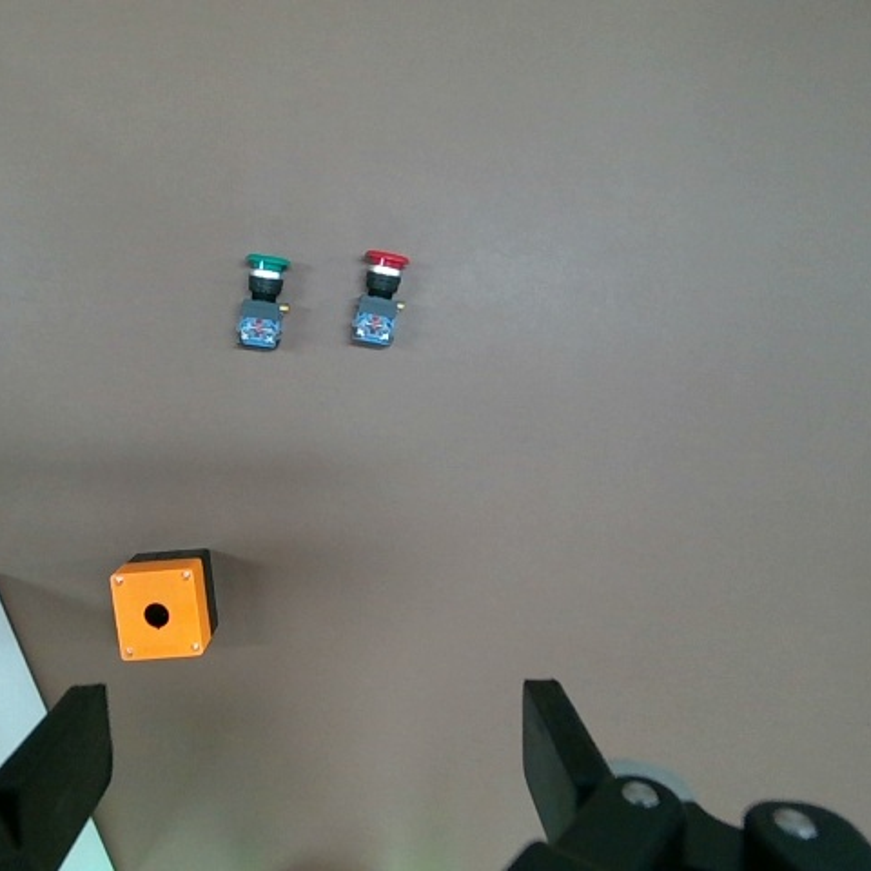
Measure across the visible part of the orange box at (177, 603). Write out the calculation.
Physical span ≈ 8.5 cm
Opposite edges: (114, 609), (214, 601)
Span in pixels = √((214 - 114)² + (609 - 601)²) = 100 px
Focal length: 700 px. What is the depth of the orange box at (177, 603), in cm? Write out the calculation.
Distance from the camera = focal length · physical span / span in pixels = 700 · 8.5 / 100 = 59.5 cm
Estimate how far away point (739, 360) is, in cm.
62.5
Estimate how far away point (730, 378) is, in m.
0.627
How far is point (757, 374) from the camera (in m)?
0.626
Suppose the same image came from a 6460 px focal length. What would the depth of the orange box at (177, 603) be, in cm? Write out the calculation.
Distance from the camera = focal length · physical span / span in pixels = 6460 · 8.5 / 100 = 549.1 cm
